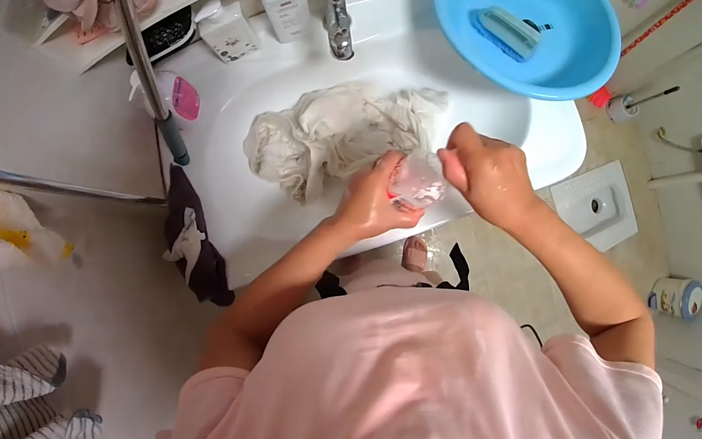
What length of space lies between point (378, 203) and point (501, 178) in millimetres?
154

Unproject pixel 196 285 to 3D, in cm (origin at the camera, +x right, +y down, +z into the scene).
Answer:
(-27.8, 11.8, 53.2)

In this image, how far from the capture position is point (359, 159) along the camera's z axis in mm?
624

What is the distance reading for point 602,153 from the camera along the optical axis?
1324 millimetres

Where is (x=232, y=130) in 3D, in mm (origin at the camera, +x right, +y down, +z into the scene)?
(-232, -164, 585)

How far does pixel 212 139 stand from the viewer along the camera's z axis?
572mm

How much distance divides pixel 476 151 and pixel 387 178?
12.3 centimetres

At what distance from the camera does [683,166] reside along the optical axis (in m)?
0.990

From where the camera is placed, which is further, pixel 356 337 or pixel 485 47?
pixel 485 47

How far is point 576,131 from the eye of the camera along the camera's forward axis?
49.8 centimetres

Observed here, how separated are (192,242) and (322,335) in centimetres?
34.0

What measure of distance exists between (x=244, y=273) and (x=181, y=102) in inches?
12.25

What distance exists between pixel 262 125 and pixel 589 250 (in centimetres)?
61.3

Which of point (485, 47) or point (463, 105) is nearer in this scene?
point (485, 47)

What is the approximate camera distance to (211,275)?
538 millimetres

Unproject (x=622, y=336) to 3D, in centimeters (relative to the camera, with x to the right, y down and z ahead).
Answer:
(28.0, 13.2, 24.2)

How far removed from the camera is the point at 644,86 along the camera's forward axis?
101.1 cm

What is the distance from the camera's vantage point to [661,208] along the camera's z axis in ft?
3.921

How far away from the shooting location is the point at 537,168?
1.638 feet

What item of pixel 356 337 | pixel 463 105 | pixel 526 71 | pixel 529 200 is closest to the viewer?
pixel 356 337

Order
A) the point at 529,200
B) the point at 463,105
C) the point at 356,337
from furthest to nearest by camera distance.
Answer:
the point at 463,105
the point at 529,200
the point at 356,337

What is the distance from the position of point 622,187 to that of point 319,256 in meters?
1.658
